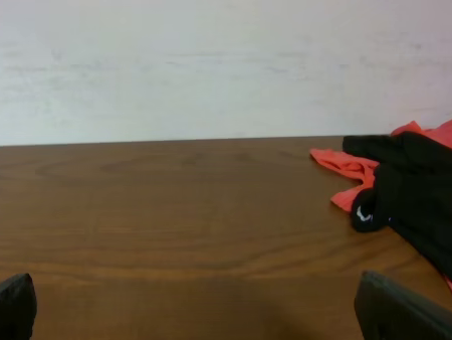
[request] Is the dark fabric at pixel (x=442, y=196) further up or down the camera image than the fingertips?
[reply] Up.
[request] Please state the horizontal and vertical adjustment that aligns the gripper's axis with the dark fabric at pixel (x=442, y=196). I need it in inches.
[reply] 11.3 in right and 4.0 in down.
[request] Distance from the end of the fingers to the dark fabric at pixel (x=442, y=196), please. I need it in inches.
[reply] Roughly 15.8 in.
